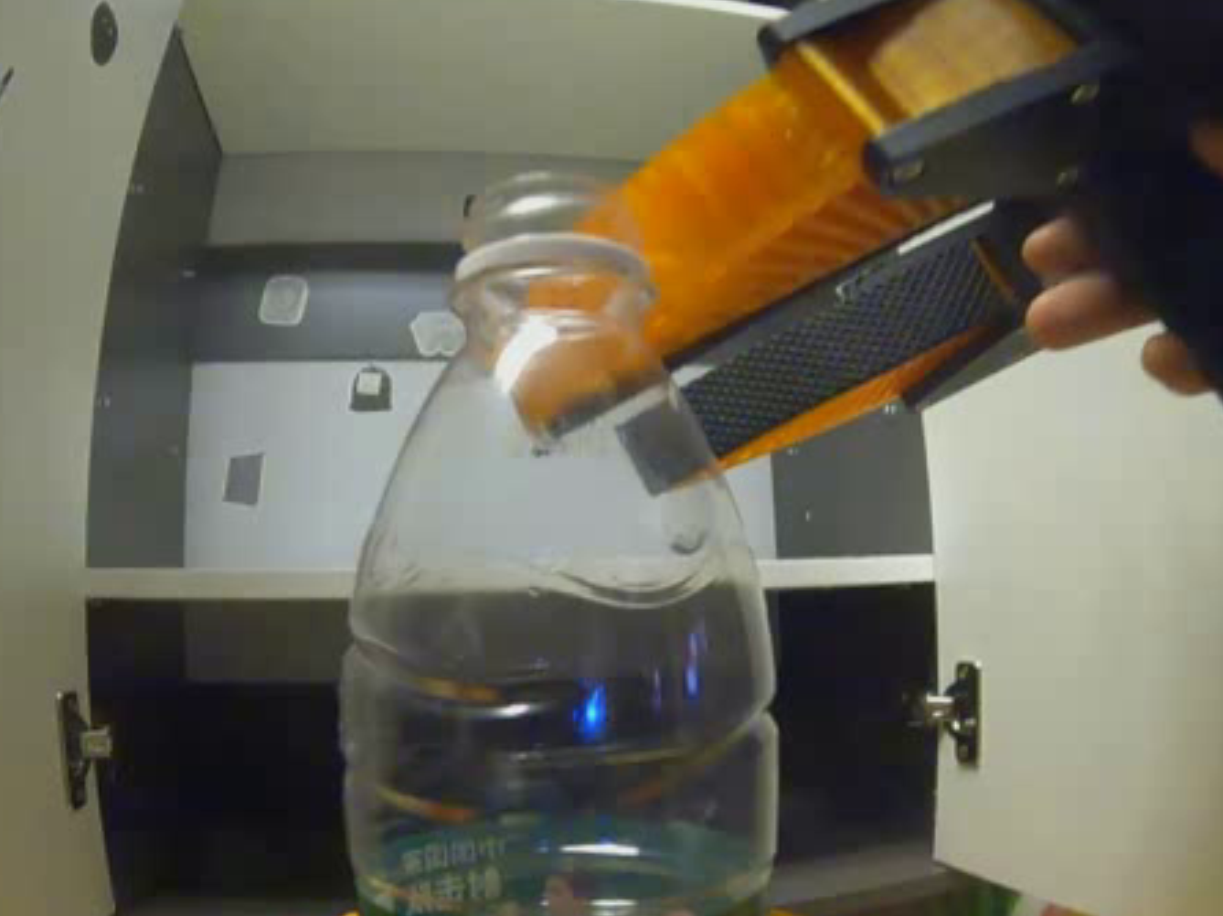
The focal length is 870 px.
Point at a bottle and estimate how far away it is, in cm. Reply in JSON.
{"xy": [555, 670], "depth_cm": 10.7}
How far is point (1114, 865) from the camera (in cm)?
31.1
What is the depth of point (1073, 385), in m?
0.353
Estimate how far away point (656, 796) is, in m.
0.106
